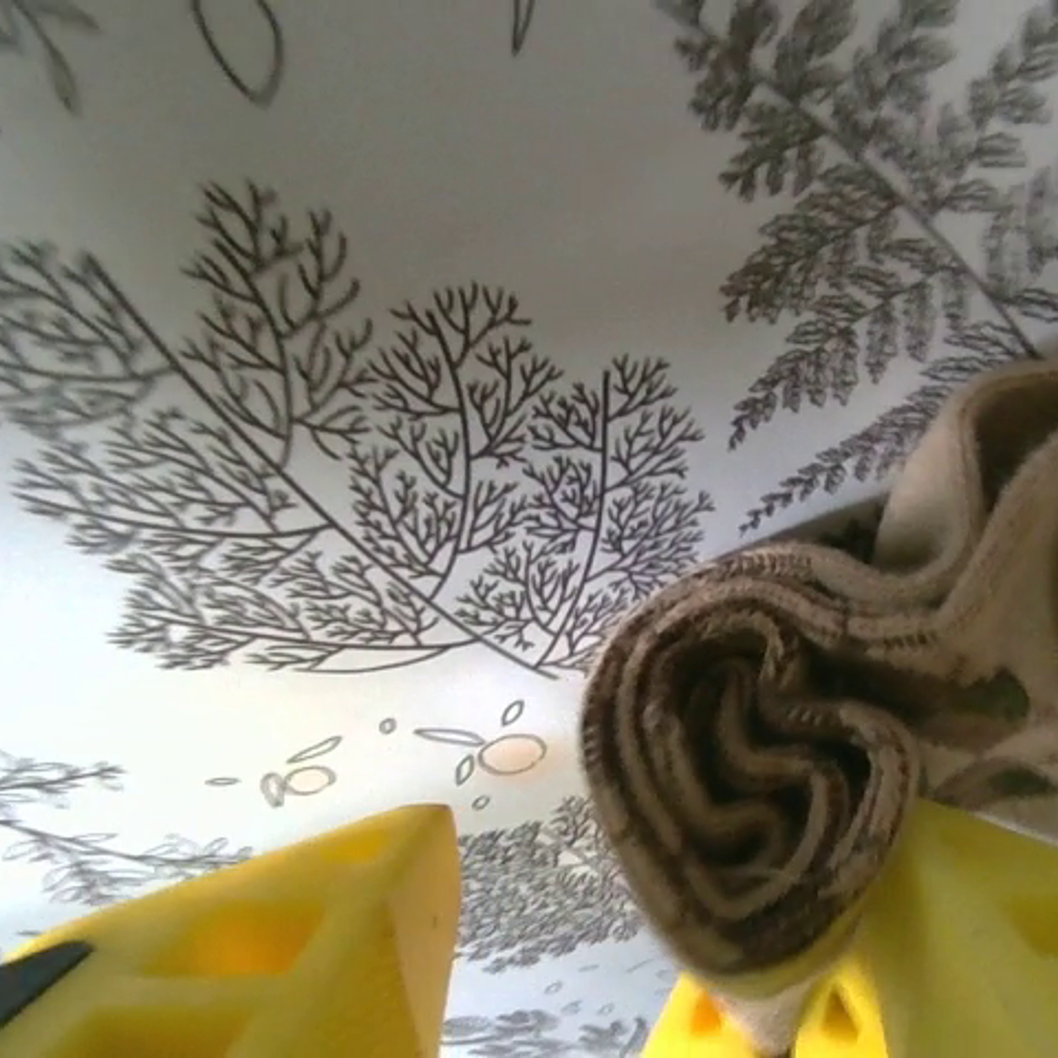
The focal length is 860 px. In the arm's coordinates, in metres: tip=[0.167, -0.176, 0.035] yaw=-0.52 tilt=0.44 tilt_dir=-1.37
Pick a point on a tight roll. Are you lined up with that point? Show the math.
Tight roll: pixel (748, 772)
Going straight down, the gripper lands at: (661, 844)
Gap right in the image ≈ 0.010 m
Gap up in the image ≈ 0.008 m
Image right, in the arm's axes = (cos(yaw), sin(yaw)) = (cos(-0.52), sin(-0.52)) = (0.868, -0.497)
Image up, in the arm's axes = (-sin(yaw), cos(yaw)) = (0.497, 0.868)
Move = gap right · image right + gap up · image up = 0.010 · (0.868, -0.497) + 0.008 · (0.497, 0.868) = (0.013, 0.002) m
New position = tip + move = (0.167, -0.176) + (0.013, 0.002) = (0.180, -0.174) m
Length of the move = √(0.013² + 0.002²) = 0.013 m
Lined up (within 0.02 m)? 0.013 < 0.02, so yes
